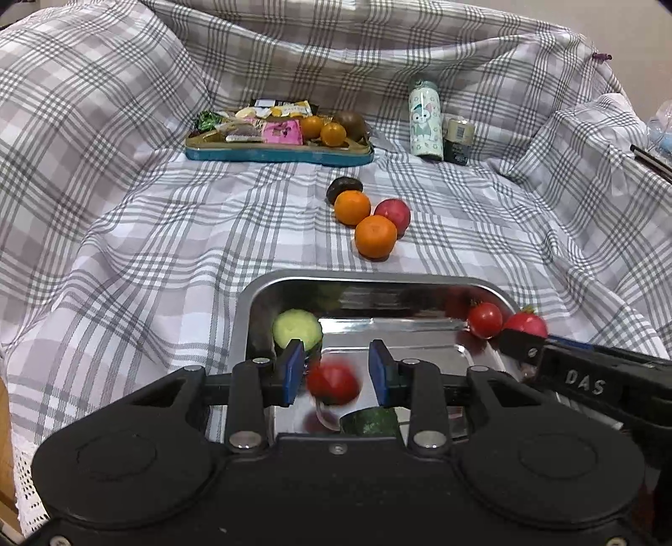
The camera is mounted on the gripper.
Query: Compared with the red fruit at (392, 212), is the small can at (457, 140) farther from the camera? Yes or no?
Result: Yes
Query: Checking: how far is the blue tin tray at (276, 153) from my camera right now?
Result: I'd estimate 43 cm.
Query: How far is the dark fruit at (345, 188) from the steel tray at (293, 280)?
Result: roughly 15 cm
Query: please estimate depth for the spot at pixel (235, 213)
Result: Roughly 33 cm from the viewpoint.
